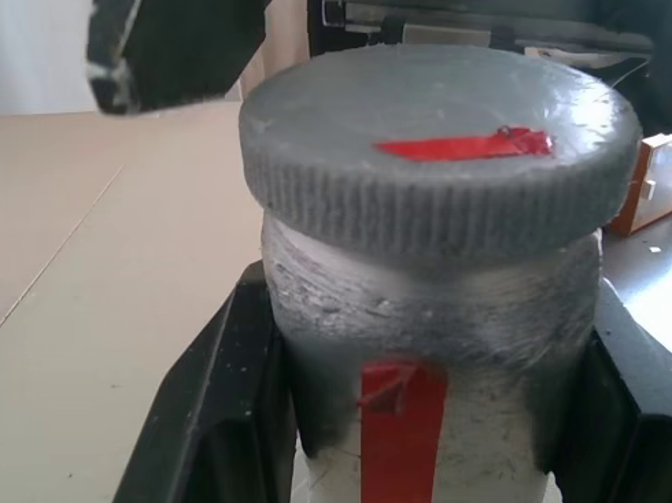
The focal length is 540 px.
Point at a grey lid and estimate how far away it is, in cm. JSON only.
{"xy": [476, 203], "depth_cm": 5.2}
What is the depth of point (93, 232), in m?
0.43
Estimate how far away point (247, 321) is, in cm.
7.1
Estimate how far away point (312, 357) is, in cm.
6.6
